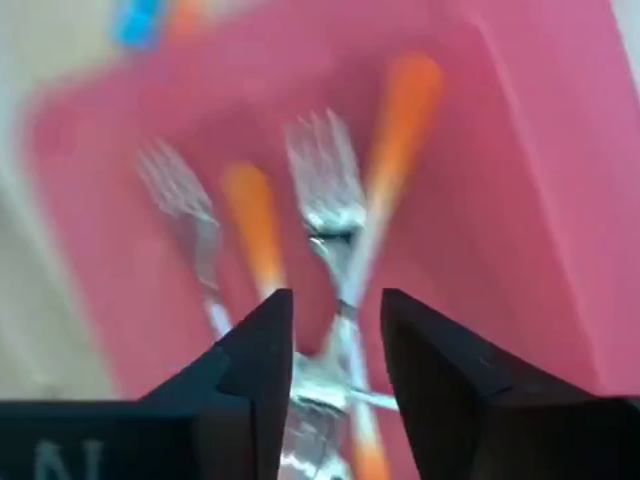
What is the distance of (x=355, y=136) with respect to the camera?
0.640 ft

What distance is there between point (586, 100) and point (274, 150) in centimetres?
13.5

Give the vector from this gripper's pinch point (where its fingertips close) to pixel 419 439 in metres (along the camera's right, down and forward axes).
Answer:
(0.012, 0.020, -0.025)

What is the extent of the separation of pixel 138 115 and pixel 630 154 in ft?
0.72

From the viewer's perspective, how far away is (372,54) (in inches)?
7.50

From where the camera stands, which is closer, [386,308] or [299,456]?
[386,308]

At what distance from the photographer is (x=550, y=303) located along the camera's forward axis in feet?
0.63

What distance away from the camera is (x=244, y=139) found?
20.1cm

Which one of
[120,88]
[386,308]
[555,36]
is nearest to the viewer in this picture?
[386,308]

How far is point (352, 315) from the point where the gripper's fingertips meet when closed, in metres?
0.10

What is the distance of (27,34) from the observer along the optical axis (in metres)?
0.21

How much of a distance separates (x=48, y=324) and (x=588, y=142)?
0.28 meters

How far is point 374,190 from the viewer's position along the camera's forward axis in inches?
7.70

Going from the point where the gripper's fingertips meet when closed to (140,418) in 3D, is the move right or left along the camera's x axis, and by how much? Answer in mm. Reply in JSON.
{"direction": "left", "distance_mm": 21}

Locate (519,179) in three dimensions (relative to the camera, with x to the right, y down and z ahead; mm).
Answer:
(86, -26, 189)

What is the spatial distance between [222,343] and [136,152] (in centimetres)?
16.5

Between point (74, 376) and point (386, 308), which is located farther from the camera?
point (74, 376)

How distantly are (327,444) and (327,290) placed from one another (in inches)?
2.97

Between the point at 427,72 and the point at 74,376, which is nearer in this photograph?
the point at 427,72

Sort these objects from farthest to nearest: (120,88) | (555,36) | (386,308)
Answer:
(120,88)
(555,36)
(386,308)

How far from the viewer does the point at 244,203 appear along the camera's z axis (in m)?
0.20

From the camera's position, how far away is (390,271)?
0.656ft

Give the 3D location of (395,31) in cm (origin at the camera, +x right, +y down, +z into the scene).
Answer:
(3.3, -9.1, 18.9)

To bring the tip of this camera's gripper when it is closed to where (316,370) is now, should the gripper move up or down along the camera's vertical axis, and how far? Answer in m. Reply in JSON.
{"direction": "down", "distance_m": 0.043}

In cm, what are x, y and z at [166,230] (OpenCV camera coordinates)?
(-7.6, -0.5, 21.1)

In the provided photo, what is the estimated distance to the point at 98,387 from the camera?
225 mm

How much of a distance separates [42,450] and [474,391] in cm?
5.5
